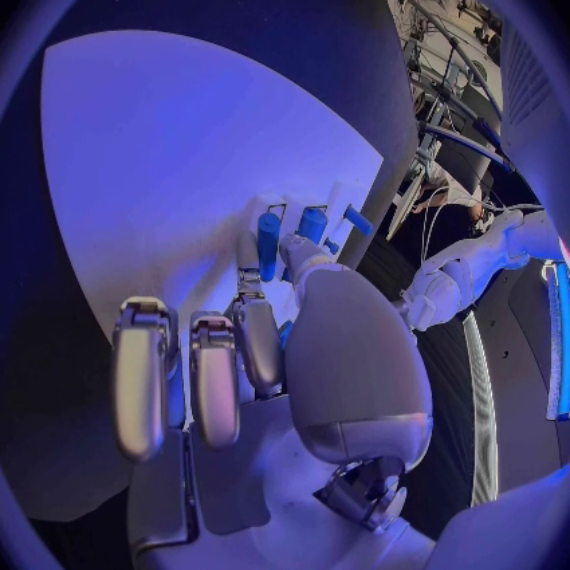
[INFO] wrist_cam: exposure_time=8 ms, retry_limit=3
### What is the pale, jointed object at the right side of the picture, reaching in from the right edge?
Another robot arm

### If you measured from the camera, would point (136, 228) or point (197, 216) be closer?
Point (136, 228)

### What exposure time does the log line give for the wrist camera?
The log line gives an exposure time of 8 ms.

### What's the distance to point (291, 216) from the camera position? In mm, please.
~138 mm

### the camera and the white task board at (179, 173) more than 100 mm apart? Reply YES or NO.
NO

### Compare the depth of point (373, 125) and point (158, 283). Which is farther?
Point (373, 125)

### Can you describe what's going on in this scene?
A silver and white robot hand reaches toward blue cylindrical pieces on a pale board or table, all under strong blue-violet light. Another pale robot arm comes in from the right. Cables, metal framing and other equipment are visible in the background at the upper right.

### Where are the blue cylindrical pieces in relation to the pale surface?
The blue cylindrical pieces are on the pale surface, near its right edge.

